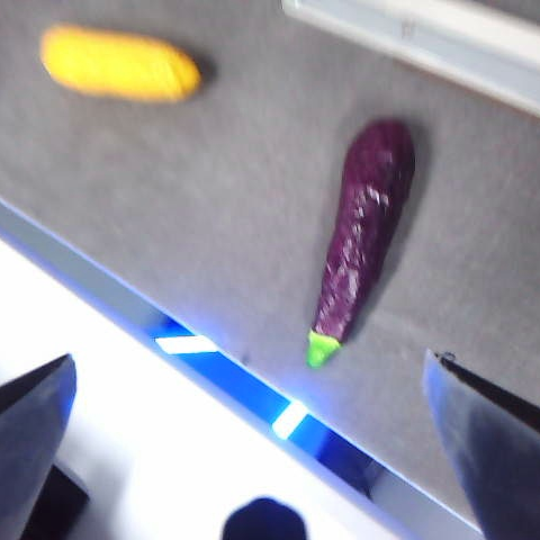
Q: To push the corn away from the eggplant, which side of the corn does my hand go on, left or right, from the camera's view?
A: Right
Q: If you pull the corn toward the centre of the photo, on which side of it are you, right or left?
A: Right
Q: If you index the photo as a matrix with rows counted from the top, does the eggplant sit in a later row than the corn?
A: Yes
